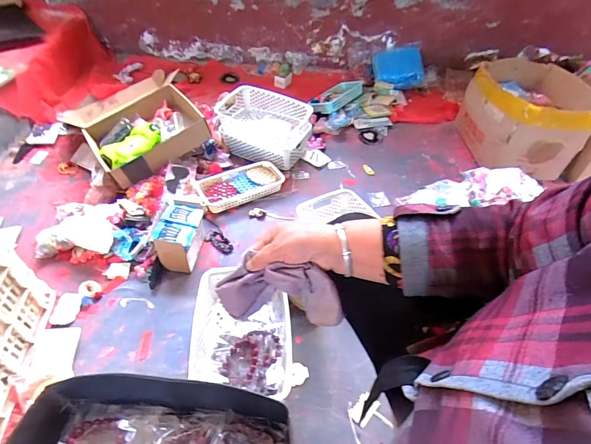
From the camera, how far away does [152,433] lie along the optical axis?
1.923ft

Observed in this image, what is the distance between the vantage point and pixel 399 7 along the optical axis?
5.062 ft

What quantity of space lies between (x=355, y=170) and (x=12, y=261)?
1.000 m

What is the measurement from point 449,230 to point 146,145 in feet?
3.204

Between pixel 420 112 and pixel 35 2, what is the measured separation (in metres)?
1.858

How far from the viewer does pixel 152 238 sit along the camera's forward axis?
2.778ft

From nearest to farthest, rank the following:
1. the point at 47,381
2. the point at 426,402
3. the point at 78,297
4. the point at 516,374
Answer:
the point at 516,374 < the point at 426,402 < the point at 47,381 < the point at 78,297

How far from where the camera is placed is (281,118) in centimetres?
129.0

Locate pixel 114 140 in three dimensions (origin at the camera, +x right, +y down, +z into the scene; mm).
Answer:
(-588, -264, 1124)

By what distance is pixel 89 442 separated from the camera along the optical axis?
1.867 ft

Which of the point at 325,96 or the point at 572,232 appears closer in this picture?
the point at 572,232

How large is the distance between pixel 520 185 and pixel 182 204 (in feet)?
2.999

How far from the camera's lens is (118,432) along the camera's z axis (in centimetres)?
57.6

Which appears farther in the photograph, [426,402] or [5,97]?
[5,97]

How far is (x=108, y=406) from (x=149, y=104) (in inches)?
38.63

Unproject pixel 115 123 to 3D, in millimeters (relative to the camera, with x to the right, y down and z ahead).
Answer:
(-603, -331, 1164)

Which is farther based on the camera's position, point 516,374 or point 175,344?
point 175,344

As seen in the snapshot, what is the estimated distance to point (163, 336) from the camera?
2.649 feet

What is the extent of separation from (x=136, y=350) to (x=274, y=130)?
31.63 inches

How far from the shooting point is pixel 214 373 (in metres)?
0.708

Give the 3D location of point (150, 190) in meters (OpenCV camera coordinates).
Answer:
(-0.431, -0.095, 1.031)

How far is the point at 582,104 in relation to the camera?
131.3 centimetres

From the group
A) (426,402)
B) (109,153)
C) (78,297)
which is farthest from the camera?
(109,153)
